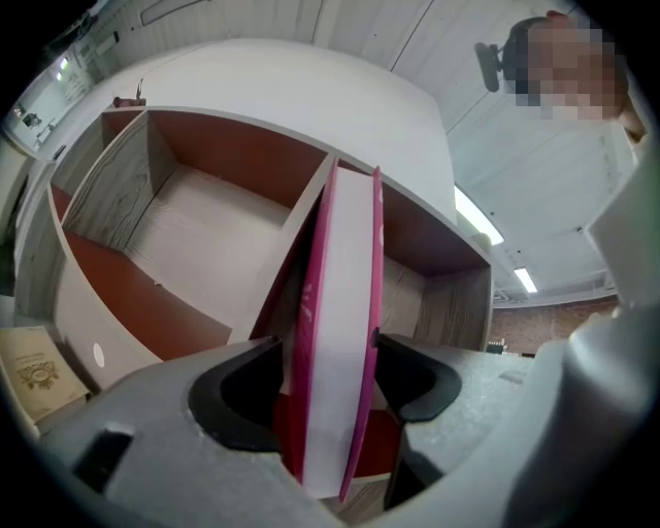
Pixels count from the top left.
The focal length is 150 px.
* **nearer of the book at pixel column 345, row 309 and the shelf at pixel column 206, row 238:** the book
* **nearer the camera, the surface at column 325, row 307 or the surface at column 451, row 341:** the surface at column 325, row 307
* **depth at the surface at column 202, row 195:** 8 inches
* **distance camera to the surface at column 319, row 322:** 3 inches
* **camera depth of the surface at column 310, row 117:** 12 inches
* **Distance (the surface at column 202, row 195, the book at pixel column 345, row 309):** 11 inches
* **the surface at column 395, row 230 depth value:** 8 inches
